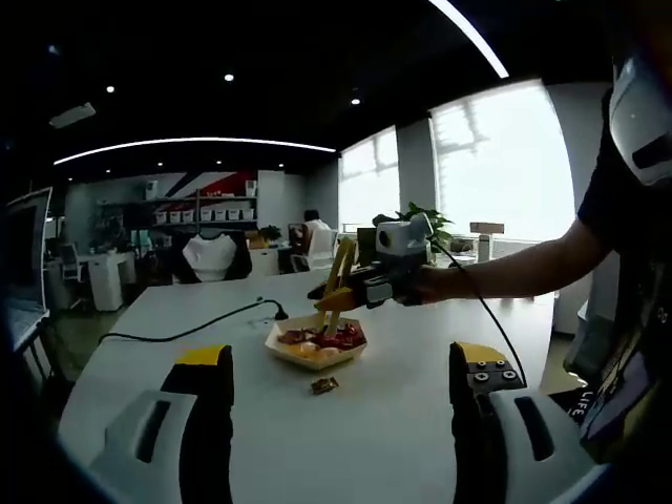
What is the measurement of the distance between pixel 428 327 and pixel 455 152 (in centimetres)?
244.6

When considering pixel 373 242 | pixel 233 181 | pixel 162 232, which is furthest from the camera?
pixel 233 181

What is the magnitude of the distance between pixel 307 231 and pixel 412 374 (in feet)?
7.938

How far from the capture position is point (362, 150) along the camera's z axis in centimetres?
369.9

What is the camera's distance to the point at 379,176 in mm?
3390

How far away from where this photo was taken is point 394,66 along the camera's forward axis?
185.9cm

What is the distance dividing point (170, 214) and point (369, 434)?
5.248 metres

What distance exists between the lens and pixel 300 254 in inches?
107.76

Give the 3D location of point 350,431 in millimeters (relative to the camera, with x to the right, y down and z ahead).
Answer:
(9, 223, 204)

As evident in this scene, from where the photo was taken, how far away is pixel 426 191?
2.596 metres

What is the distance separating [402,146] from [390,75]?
42.22 inches

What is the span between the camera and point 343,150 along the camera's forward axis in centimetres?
405.3

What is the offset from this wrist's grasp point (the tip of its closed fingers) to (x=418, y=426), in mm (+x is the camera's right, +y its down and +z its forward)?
(98, 172, 74)

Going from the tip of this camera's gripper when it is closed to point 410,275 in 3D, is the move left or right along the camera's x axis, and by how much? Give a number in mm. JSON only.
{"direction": "right", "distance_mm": 108}

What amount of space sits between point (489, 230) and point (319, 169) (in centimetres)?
415.1

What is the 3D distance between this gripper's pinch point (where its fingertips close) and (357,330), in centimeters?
35.4

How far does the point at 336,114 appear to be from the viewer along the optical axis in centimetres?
313.0

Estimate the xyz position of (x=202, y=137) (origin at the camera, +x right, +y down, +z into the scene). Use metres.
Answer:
(-2.217, -1.778, 2.625)

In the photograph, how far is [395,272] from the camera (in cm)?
33.0

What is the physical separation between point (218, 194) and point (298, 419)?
513.6cm

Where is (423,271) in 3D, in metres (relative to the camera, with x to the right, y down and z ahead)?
(0.130, 0.035, 0.337)

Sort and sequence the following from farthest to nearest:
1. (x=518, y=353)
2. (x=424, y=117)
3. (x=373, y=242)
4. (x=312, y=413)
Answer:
1. (x=424, y=117)
2. (x=373, y=242)
3. (x=518, y=353)
4. (x=312, y=413)

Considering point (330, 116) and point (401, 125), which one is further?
point (330, 116)

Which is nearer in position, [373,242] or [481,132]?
[373,242]

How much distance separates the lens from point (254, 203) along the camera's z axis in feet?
15.431

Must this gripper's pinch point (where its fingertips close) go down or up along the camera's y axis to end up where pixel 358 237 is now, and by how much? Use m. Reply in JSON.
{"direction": "up", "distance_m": 0.118}
